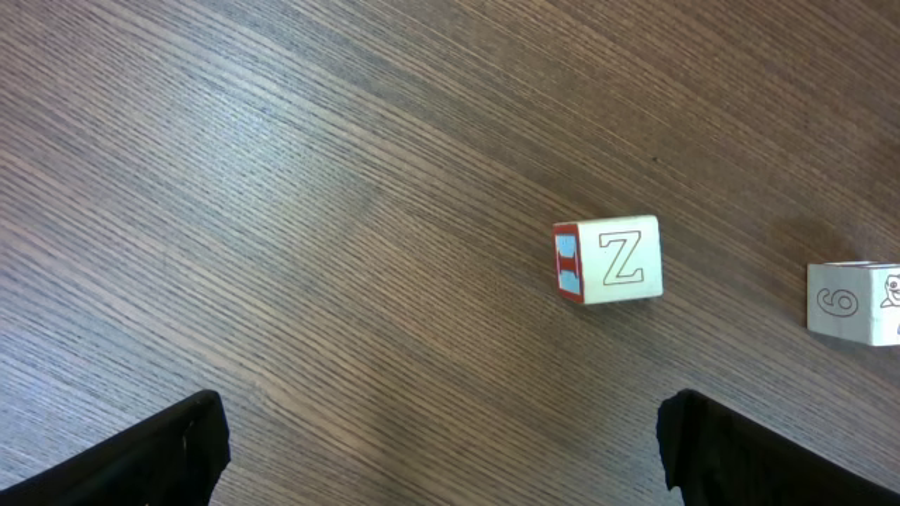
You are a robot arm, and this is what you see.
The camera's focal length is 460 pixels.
What width must the gripper clear to close on the pale cube at (608, 248)?
1.5 inches

